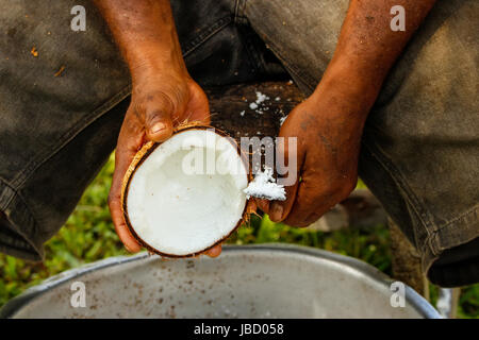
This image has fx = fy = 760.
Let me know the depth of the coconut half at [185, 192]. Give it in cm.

Roughly 59.9 centimeters.

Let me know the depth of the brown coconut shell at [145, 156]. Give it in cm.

Roughly 55.5 centimeters.

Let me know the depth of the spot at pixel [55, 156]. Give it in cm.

Roughly 63.1 centimeters.

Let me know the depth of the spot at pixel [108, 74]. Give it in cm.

Roughly 62.7 centimeters.

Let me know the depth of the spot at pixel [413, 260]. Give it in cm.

Roughly 77.3 centimeters.

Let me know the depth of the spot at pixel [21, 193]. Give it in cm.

Roughly 61.8 centimeters.

